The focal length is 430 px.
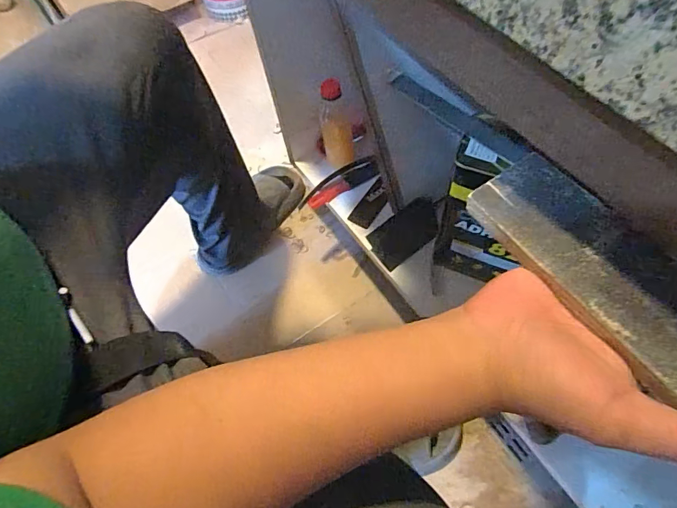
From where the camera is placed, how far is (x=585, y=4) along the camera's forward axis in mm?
160

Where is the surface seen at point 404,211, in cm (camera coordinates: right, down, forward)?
(10.6, -6.9, 68.4)

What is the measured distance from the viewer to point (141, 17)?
0.48 meters

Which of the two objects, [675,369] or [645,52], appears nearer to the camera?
[645,52]

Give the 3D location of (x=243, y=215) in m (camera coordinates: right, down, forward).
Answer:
(-0.183, -0.076, 0.860)

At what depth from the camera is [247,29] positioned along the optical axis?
4.184 ft

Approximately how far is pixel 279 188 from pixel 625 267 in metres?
0.73

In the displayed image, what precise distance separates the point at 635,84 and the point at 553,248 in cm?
10.9

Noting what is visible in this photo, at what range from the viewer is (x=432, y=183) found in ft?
2.11

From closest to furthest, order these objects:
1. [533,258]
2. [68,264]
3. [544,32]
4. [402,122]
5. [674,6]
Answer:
[674,6] < [544,32] < [533,258] < [68,264] < [402,122]

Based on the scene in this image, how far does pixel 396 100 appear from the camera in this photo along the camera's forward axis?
589 millimetres

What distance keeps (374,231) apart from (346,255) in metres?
0.18

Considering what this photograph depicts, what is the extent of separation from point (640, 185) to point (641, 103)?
7.1cm

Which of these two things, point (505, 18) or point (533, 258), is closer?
point (505, 18)

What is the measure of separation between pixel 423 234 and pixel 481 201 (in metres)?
0.40

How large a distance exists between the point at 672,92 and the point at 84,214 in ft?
1.35

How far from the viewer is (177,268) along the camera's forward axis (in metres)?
0.86

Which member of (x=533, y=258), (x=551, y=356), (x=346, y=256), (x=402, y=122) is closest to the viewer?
(x=551, y=356)

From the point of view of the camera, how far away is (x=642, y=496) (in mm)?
505

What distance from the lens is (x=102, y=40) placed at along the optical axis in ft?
1.50

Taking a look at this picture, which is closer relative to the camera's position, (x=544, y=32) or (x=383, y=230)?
(x=544, y=32)

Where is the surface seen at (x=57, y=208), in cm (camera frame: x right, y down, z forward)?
(-22.8, -3.7, 37.2)

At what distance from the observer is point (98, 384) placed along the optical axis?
0.32 metres
